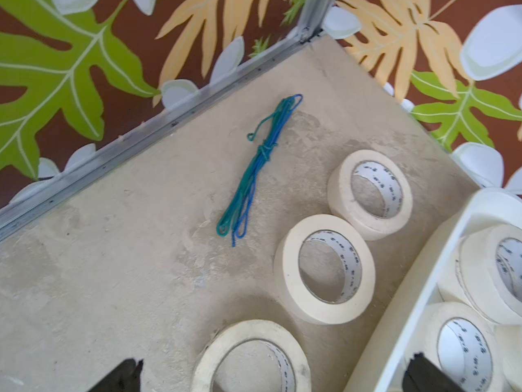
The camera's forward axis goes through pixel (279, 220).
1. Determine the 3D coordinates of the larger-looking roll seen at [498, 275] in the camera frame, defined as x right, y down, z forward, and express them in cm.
26.4, 6.4, 32.9
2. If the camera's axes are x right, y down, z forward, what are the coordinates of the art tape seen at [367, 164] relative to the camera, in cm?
12.6, -7.2, 38.9
